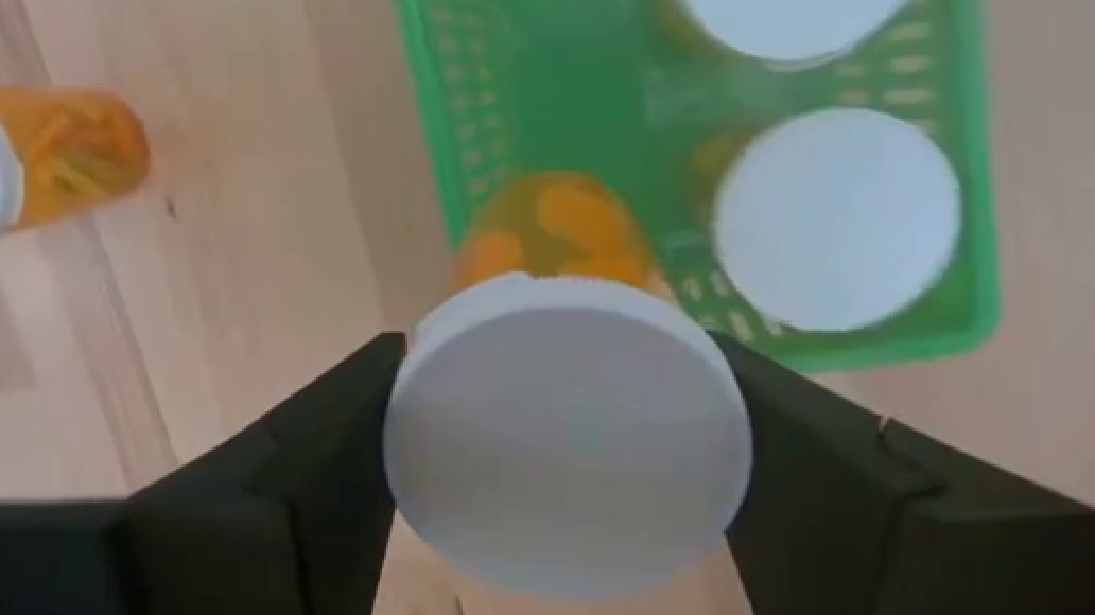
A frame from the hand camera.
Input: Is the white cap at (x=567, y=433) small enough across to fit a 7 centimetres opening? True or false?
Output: true
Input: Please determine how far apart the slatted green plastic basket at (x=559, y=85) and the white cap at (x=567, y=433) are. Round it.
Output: Measured point to point, the slatted green plastic basket at (x=559, y=85) and the white cap at (x=567, y=433) are 14 centimetres apart.
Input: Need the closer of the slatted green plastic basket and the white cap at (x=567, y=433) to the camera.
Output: When the slatted green plastic basket and the white cap at (x=567, y=433) are compared by distance to the camera, the closer is the white cap.
